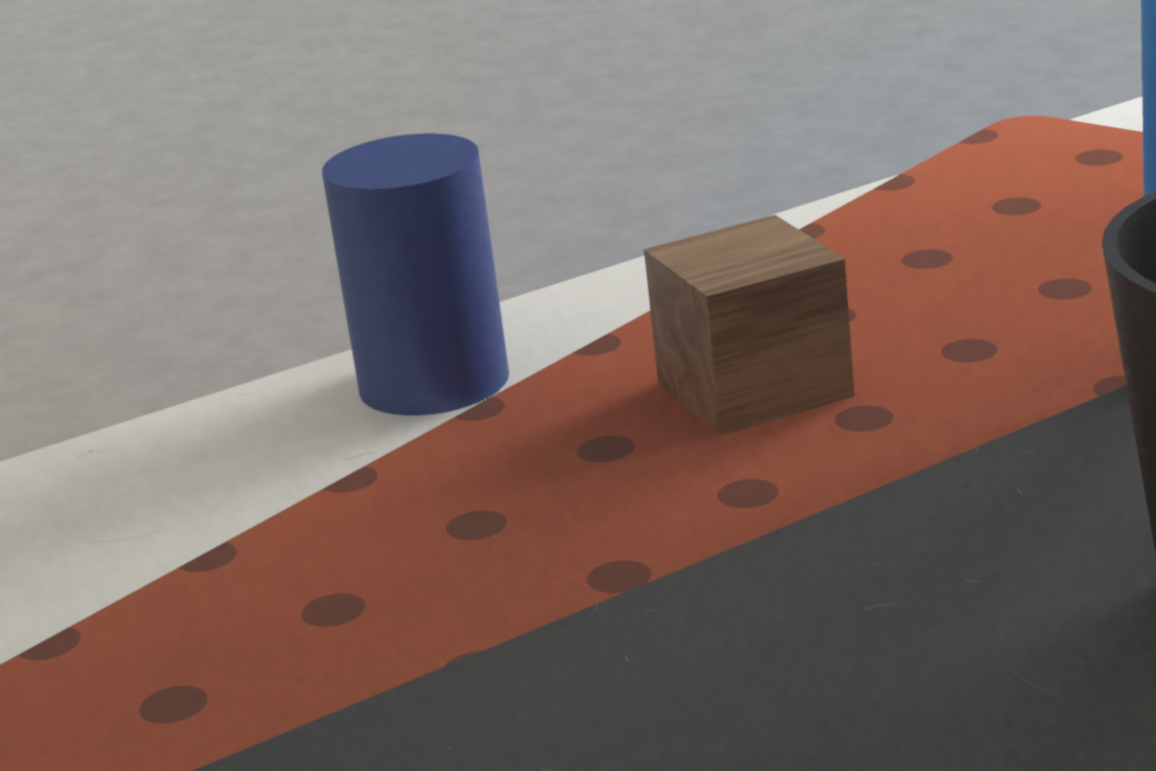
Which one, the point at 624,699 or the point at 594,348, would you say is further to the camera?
the point at 594,348

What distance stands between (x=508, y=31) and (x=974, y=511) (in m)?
3.764

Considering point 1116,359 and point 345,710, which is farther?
point 1116,359

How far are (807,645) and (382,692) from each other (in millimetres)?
97

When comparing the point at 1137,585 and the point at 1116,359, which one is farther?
the point at 1116,359

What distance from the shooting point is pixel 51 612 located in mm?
608

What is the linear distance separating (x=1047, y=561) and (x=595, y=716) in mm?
118

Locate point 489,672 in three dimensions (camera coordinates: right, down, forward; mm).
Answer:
(-20, 66, 539)

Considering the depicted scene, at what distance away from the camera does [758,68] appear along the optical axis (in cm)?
391.3

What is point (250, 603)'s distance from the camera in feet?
1.962

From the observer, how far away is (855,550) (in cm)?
57.1

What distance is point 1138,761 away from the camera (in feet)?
1.572

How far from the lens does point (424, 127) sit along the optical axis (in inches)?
150.68

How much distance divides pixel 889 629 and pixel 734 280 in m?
0.140

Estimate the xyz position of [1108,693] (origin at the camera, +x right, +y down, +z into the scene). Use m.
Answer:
(0.113, 0.066, 0.502)

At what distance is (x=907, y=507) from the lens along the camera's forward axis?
58.7cm

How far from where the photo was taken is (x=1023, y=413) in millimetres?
646
